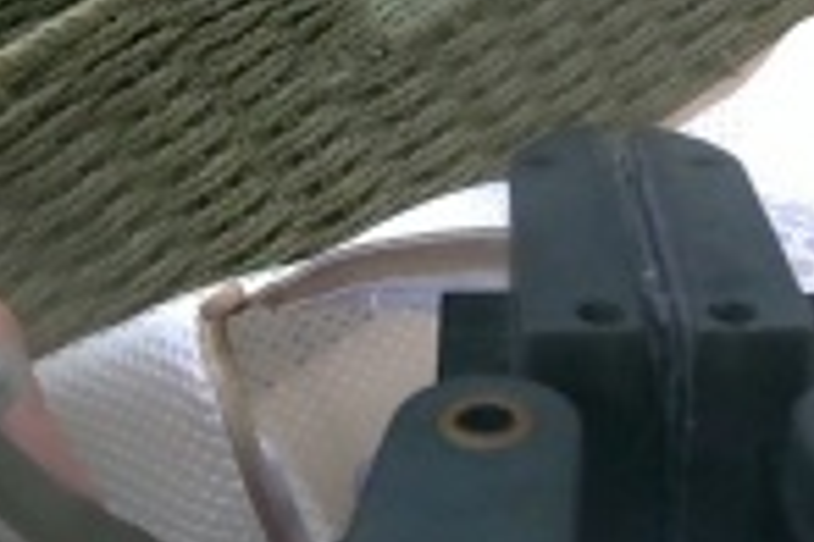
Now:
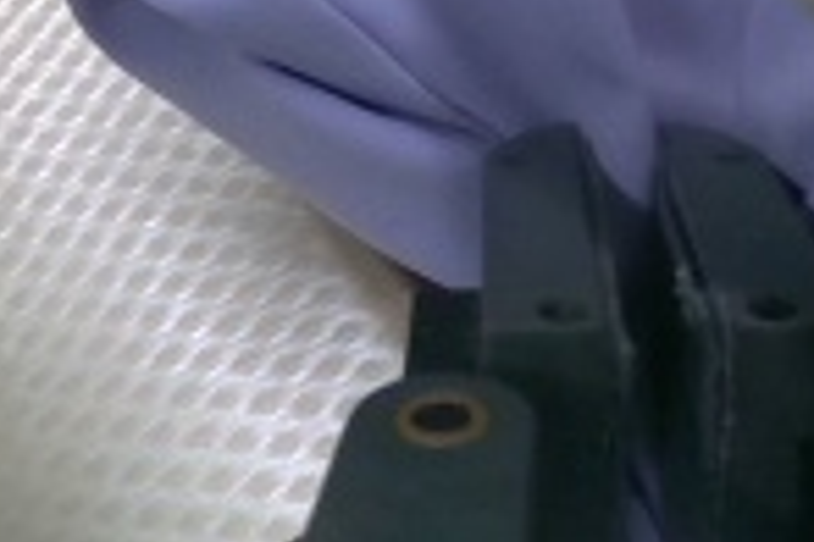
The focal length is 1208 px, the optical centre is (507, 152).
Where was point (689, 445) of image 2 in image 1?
on the gripper
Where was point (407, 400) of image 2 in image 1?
on the gripper
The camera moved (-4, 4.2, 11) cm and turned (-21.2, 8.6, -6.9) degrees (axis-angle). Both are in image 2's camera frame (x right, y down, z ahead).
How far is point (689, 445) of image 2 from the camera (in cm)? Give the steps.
Same point in image 1: it moves with the camera, so can't triangulate
Depth: about 7.8 cm
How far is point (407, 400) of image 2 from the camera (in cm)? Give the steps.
Same point in image 1: it moves with the camera, so can't triangulate
Depth: about 7.0 cm
